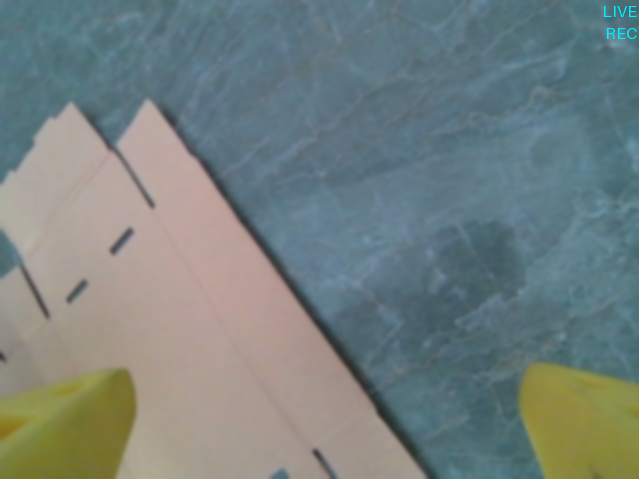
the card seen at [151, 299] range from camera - 207 millimeters
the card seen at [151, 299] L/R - Left
